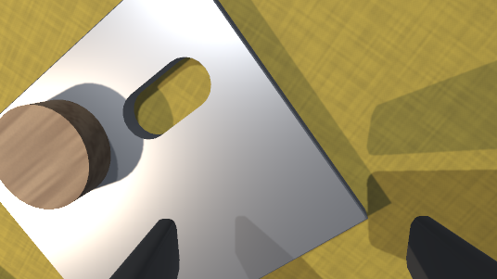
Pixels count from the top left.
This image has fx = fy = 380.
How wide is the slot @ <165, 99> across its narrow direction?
2.0 cm

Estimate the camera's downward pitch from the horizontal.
74°

